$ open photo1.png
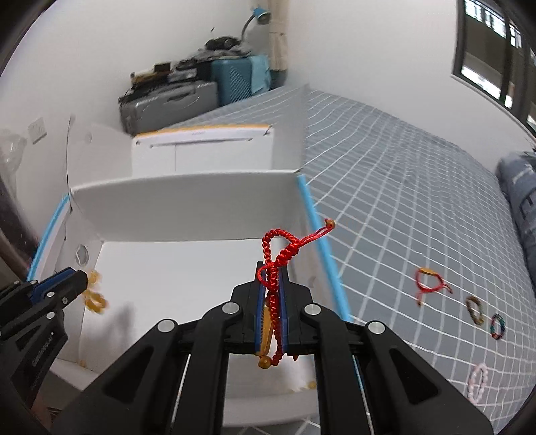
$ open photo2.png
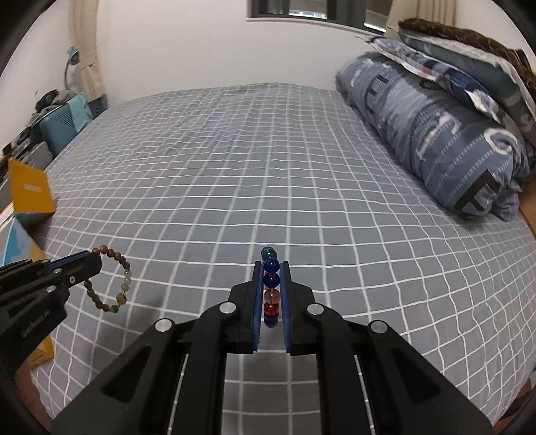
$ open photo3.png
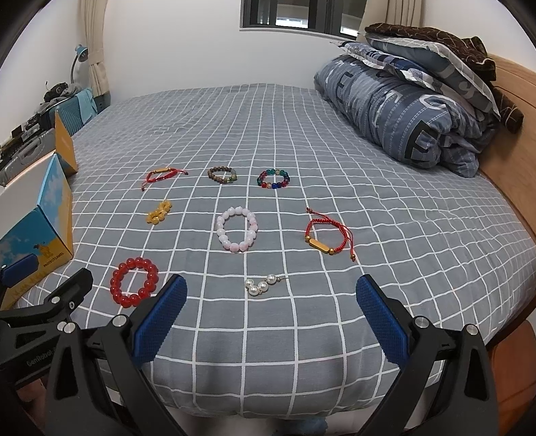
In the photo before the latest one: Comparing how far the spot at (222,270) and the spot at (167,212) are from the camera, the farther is the spot at (167,212).
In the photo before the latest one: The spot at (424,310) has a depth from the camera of 20.0 centimetres.
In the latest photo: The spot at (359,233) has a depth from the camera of 29.4 centimetres.
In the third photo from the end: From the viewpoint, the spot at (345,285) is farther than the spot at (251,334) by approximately 19.6 centimetres.
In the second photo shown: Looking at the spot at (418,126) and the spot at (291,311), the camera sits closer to the spot at (291,311).
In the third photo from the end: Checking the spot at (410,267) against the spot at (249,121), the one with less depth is the spot at (410,267).
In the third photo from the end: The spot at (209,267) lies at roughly 26.8 centimetres from the camera.
